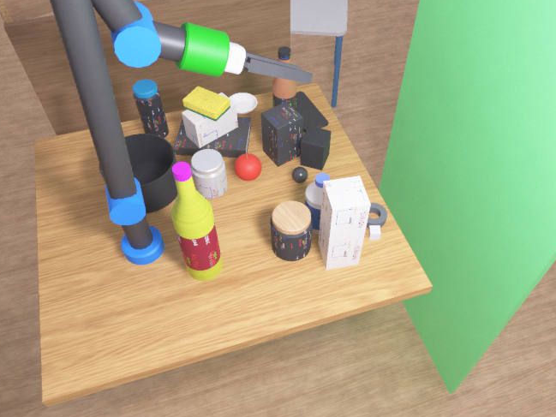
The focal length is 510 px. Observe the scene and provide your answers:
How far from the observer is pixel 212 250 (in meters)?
1.003

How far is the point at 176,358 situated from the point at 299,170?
0.511m

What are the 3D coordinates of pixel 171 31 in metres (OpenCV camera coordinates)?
(-0.158, -0.264, 0.771)

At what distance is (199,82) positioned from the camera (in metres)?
1.698

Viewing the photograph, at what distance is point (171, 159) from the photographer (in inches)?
48.54

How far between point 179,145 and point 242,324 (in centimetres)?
51.1

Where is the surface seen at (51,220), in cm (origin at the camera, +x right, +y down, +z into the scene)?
(-51.8, 2.8, 117.3)

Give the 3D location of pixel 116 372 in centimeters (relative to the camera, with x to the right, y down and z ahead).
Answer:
(-30.2, 30.5, 94.3)

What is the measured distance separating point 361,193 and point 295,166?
35.6 centimetres

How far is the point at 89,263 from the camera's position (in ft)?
3.600

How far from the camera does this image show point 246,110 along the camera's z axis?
1398 millimetres

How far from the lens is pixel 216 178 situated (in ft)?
3.784

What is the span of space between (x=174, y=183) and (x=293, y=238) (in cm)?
33.6

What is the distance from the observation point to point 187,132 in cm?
128.7

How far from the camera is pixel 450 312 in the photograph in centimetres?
164.0

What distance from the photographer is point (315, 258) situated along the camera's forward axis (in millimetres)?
1096

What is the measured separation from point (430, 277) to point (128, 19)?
1.338m

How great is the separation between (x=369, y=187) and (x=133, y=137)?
57.5cm
